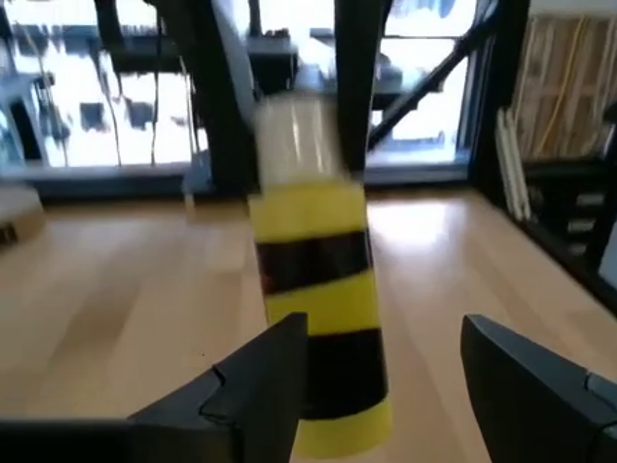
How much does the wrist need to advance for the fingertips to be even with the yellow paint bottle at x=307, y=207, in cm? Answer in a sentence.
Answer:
Moving straight along its axis, the tool tip reaches the level of the yellow paint bottle at x=307, y=207 after 1.7 cm.
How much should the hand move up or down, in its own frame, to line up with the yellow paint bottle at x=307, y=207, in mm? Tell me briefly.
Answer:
You'd move 27 mm up.
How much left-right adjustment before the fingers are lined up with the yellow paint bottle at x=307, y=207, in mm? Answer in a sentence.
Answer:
The horizontal offset in the image from the tool tip to the yellow paint bottle at x=307, y=207 is 19 mm to the left.
